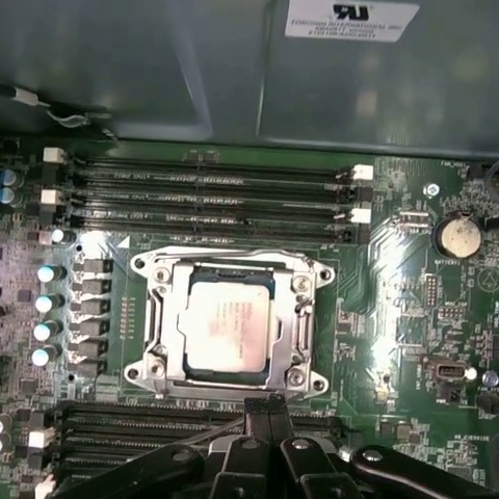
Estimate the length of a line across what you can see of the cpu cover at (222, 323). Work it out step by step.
Actual size ≈ 8.3 cm
Edges: (145, 320), (312, 328)
Apparent size = √((312 - 145)² + (328 - 320)²) = 167 px
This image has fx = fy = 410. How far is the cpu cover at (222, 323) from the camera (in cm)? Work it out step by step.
Distance = focal length × actual size / apparent size = 410 × 8.3 / 167 = 20.4 cm
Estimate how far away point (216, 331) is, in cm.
20.1
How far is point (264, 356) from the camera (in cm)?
20.1
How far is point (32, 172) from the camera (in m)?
0.210
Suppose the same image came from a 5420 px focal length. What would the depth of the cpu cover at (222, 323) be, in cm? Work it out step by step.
Distance = focal length × actual size / apparent size = 5420 × 8.3 / 167 = 269.4 cm
